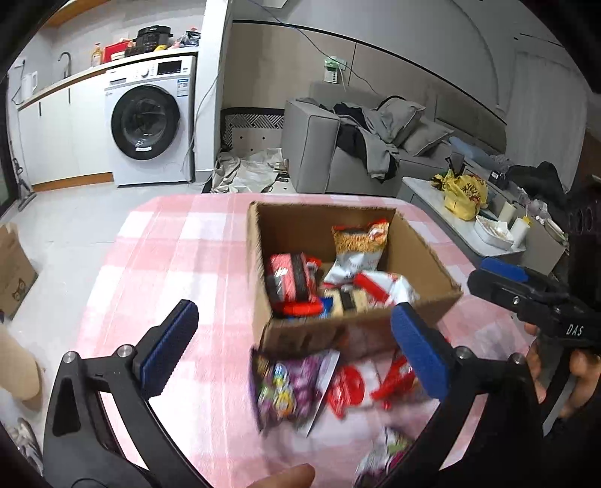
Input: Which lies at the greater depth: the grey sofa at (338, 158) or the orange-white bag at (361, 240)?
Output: grey sofa
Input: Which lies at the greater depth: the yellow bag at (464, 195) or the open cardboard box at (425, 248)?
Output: yellow bag
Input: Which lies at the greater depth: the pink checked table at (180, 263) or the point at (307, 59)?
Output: point at (307, 59)
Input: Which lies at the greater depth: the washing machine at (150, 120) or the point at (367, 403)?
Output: washing machine at (150, 120)
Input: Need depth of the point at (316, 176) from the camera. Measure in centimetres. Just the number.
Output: 171.5
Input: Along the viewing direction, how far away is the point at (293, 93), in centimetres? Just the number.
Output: 198.3
